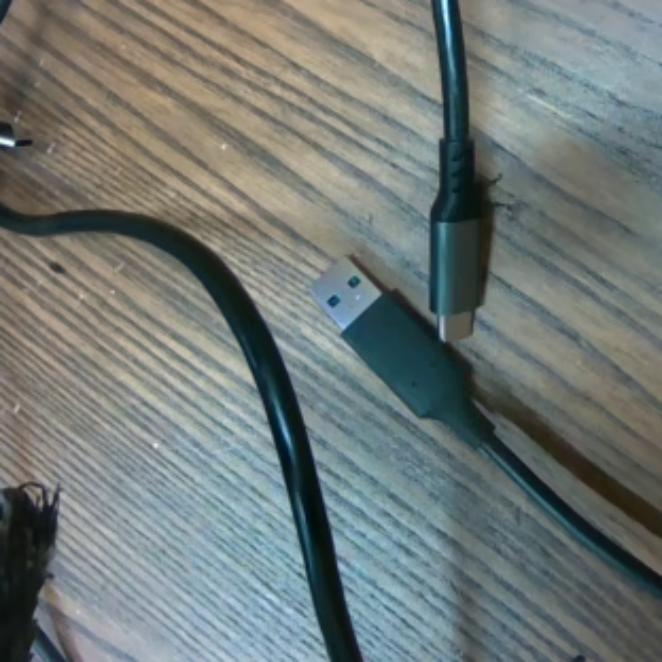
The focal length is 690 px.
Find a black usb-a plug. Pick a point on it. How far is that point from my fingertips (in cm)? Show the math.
Where the fingertips would meet: at (388, 529), depth ≈ 9.5 cm
Black usb-a plug: at (387, 334), depth ≈ 14.7 cm
Ahead = object depth − fingertip depth = 14.7 − 9.5 = 5.2 cm
Right of the fingertips ≈ 0.0 cm
Down from the fingertips ≈ -2.2 cm
Straight-line distance = √(ahead² + right² + down²) = √(5.2² + 0.0² + (-2.2)²) = 5.6 cm
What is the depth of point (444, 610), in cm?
15.7
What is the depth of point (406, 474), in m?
0.157
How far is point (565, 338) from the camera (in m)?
0.145
